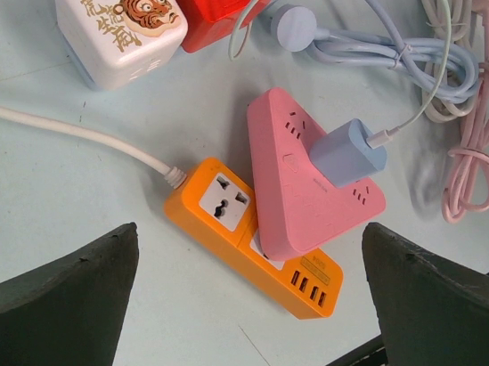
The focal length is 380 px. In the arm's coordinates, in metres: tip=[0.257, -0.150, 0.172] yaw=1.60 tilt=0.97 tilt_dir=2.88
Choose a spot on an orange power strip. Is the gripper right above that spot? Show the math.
Orange power strip: pixel (210, 206)
Going straight down, the gripper lands at: (177, 218)
Gap right in the picture ≈ 0.022 m
Gap up in the picture ≈ 0.008 m
Picture right, in the arm's axes = (cos(yaw), sin(yaw)) = (cos(1.60), sin(1.60)) = (-0.029, 1.000)
Picture up, in the arm's axes = (-sin(yaw), cos(yaw)) = (-1.000, -0.029)
Move = gap right × picture right + gap up × picture up = 0.022 × (-0.029, 1.000) + 0.008 × (-1.000, -0.029) = (-0.009, 0.022) m
New position = tip + move = (0.257, -0.150) + (-0.009, 0.022) = (0.248, -0.128) m
Length of the move = √((-0.009)² + 0.022²) = 0.024 m
Lined up (within 0.02 m)? 0.024 ≥ 0.02, so no
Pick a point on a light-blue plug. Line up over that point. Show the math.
Light-blue plug: pixel (346, 160)
Going straight down, the gripper lands at: (177, 218)
Gap right in the picture ≈ 0.119 m
Gap up in the picture ≈ 0.043 m
Picture right, in the arm's axes = (cos(yaw), sin(yaw)) = (cos(1.60), sin(1.60)) = (-0.029, 1.000)
Picture up, in the arm's axes = (-sin(yaw), cos(yaw)) = (-1.000, -0.029)
Move = gap right × picture right + gap up × picture up = 0.119 × (-0.029, 1.000) + 0.043 × (-1.000, -0.029) = (-0.046, 0.118) m
New position = tip + move = (0.257, -0.150) + (-0.046, 0.118) = (0.211, -0.032) m
Length of the move = √((-0.046)² + 0.118²) = 0.127 m
Lined up before the move (within 0.02 m)? 0.127 ≥ 0.02, so no
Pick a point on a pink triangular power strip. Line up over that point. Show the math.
Pink triangular power strip: pixel (307, 210)
Going straight down, the gripper lands at: (177, 218)
Gap right in the picture ≈ 0.092 m
Gap up in the picture ≈ 0.004 m
Picture right, in the arm's axes = (cos(yaw), sin(yaw)) = (cos(1.60), sin(1.60)) = (-0.029, 1.000)
Picture up, in the arm's axes = (-sin(yaw), cos(yaw)) = (-1.000, -0.029)
Move = gap right × picture right + gap up × picture up = 0.092 × (-0.029, 1.000) + 0.004 × (-1.000, -0.029) = (-0.007, 0.092) m
New position = tip + move = (0.257, -0.150) + (-0.007, 0.092) = (0.250, -0.058) m
Length of the move = √((-0.007)² + 0.092²) = 0.092 m
Lined up before the move (within 0.02 m)? 0.092 ≥ 0.02, so no
